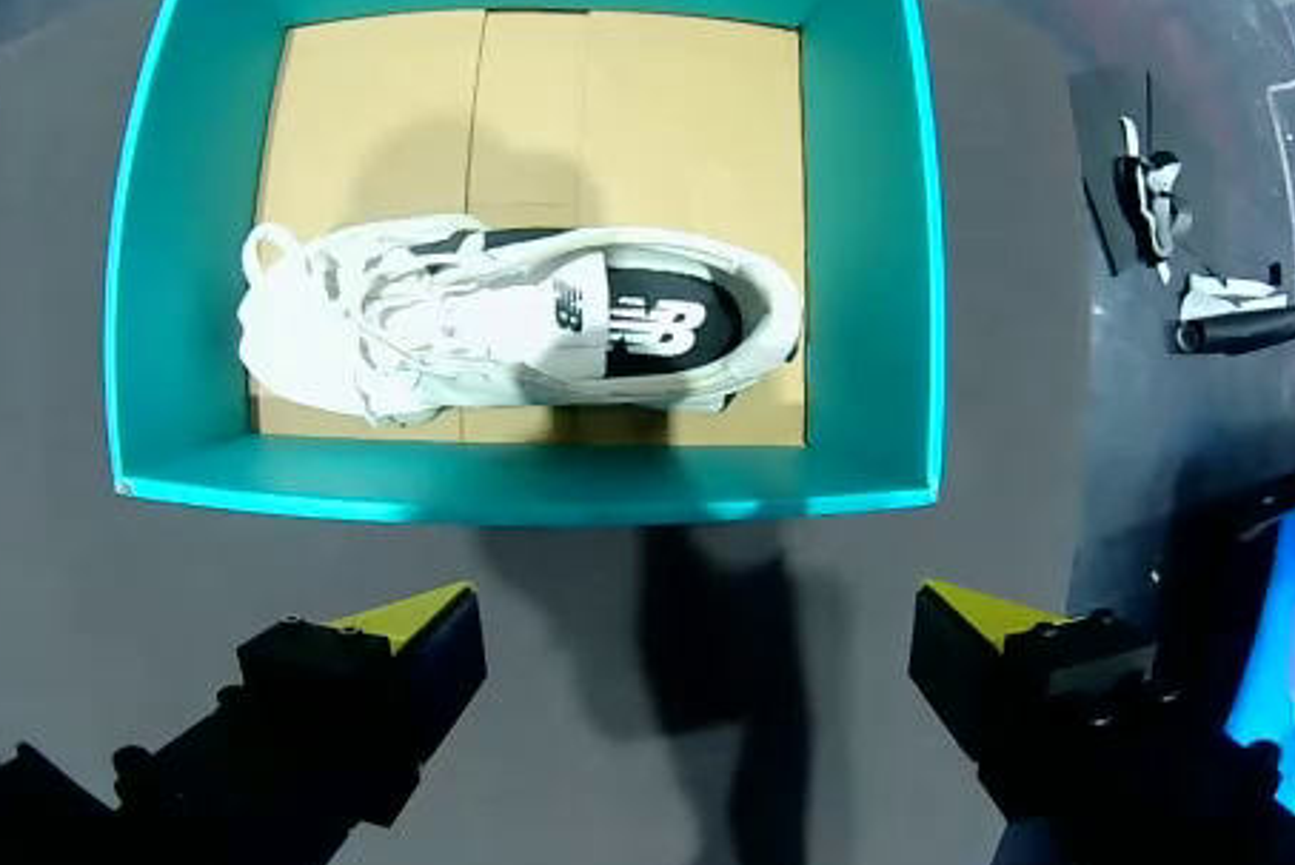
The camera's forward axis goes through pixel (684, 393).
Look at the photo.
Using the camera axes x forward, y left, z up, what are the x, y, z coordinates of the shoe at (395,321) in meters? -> [0.246, 0.131, 0.027]
